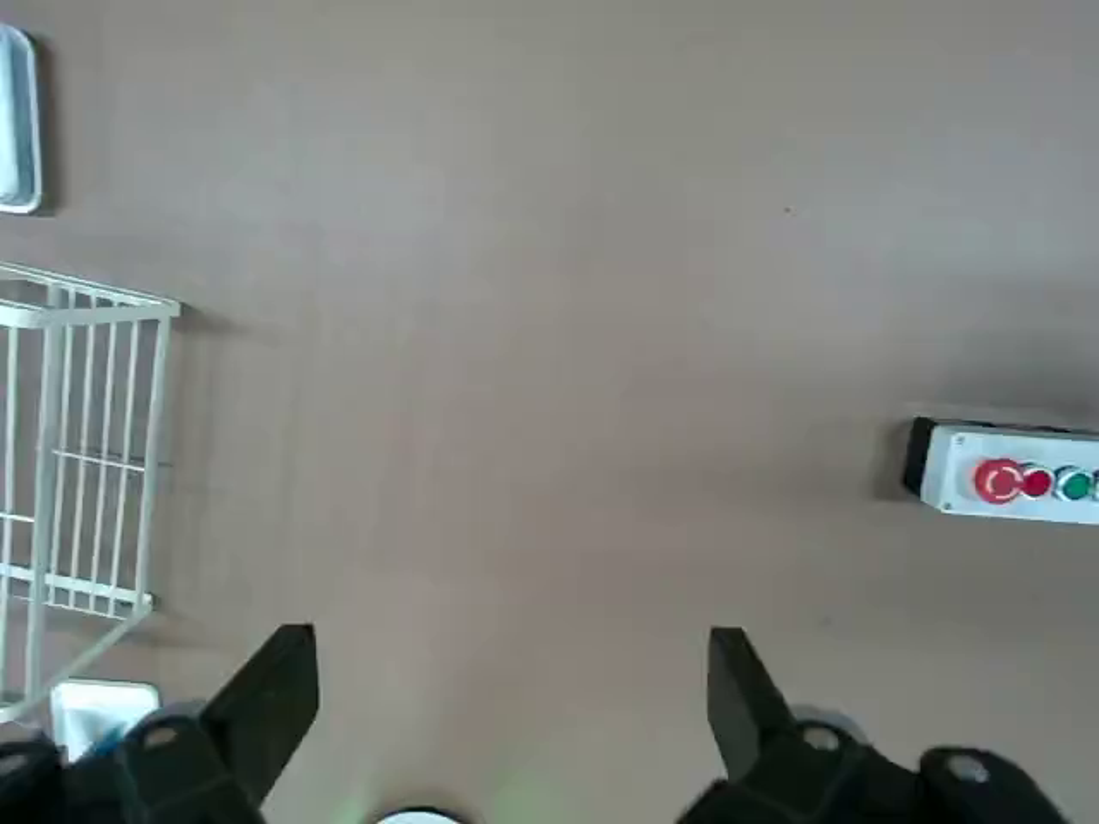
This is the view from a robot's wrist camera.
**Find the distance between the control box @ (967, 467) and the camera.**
Around 552 millimetres

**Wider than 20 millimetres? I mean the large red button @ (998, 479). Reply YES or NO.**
YES

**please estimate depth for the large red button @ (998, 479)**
Around 538 millimetres

